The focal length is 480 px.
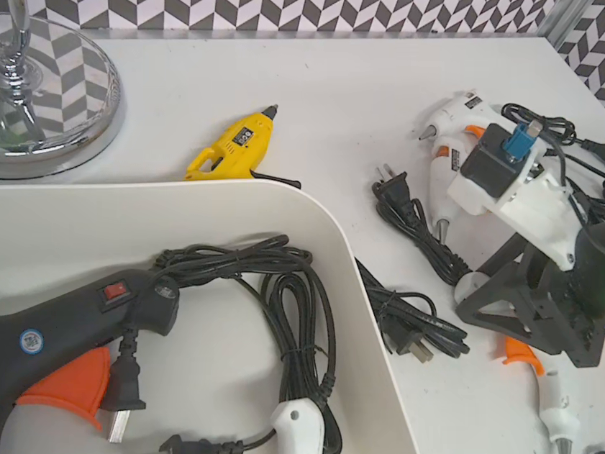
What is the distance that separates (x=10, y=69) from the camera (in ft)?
1.224

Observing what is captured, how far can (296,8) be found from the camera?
0.550 meters

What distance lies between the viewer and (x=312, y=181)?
17.15 inches

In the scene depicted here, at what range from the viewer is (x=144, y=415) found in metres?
0.287

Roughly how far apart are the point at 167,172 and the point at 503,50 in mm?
521

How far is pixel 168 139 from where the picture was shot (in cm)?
41.4

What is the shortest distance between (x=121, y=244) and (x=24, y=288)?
6.2 cm

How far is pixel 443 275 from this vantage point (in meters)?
0.410

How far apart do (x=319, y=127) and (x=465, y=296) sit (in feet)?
0.675

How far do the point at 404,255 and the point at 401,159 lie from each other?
11.3 cm

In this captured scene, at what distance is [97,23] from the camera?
46.4cm

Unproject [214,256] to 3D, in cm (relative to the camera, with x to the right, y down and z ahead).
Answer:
(-5.8, 1.9, 32.4)

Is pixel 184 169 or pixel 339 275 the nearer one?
pixel 339 275

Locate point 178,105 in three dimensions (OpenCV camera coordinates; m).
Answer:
(-0.112, -0.103, 0.438)

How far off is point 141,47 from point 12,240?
247 mm

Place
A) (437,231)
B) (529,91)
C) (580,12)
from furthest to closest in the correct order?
(580,12) > (529,91) > (437,231)

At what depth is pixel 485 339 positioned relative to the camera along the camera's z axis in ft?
1.288

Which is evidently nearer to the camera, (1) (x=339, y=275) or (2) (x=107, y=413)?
(2) (x=107, y=413)

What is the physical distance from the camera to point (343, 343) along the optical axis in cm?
31.7

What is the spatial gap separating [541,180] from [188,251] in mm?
236

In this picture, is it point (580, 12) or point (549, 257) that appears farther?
point (580, 12)

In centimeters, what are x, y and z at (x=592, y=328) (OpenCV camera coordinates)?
(18.5, 6.0, 30.7)

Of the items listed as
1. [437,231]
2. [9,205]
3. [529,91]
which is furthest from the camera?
[529,91]
